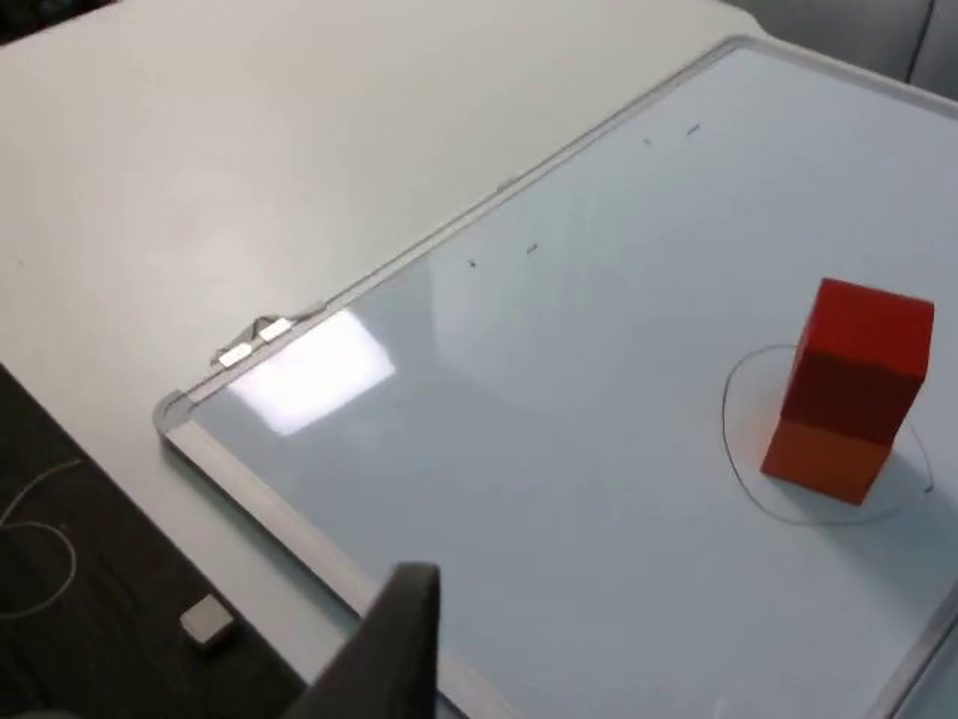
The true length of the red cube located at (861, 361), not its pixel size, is 10.5 centimeters.
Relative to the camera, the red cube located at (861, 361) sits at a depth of 38.8 centimeters.
